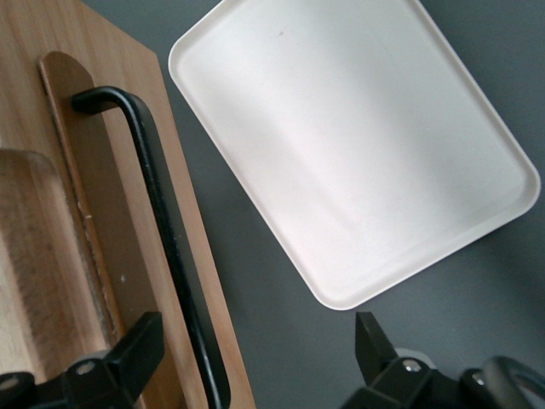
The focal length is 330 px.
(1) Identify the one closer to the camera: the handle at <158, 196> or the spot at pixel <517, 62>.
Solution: handle at <158, 196>
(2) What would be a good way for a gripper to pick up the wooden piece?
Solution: Close the jaws around the middle of its raised black bar and lift slowly, keeping it steady.
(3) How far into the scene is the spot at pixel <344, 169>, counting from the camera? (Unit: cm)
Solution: 38.1
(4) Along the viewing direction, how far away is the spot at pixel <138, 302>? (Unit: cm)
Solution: 16.5
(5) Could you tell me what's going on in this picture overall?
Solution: A shallow white tray with rounded corners lies on a plain grey surface, next to a wooden piece fitted with a curved black handle. Dark gripper parts poke in along the bottom edge.
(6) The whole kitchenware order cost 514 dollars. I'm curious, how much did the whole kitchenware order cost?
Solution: It cost 514 dollars.
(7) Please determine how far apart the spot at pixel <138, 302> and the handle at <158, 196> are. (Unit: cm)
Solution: 5.5
